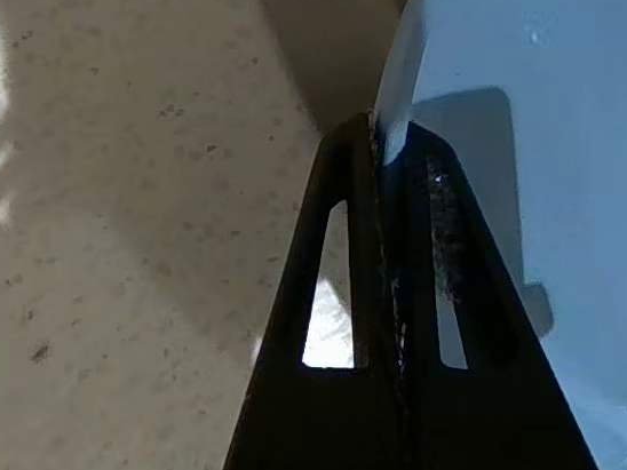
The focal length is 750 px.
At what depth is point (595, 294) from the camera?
0.534 ft

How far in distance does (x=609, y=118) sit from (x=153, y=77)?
4.68 inches

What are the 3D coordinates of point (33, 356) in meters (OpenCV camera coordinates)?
(-0.077, 0.033, 0.207)

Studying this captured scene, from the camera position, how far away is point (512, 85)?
0.469 ft

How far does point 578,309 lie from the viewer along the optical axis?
162 mm

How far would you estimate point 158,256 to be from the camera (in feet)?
0.69

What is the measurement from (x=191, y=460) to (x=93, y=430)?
0.095ft

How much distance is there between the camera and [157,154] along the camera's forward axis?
20.6 cm

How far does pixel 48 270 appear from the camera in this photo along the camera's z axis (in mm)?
205

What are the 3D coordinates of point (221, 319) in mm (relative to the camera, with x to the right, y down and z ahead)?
(-26, 24, 213)

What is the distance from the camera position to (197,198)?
20.9 centimetres

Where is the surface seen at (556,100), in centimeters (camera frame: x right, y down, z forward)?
(4.9, -2.7, 14.9)

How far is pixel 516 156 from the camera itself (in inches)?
5.85

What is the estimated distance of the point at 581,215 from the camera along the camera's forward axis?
0.16m

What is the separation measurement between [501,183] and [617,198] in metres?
0.03

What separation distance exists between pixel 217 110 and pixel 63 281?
0.210ft
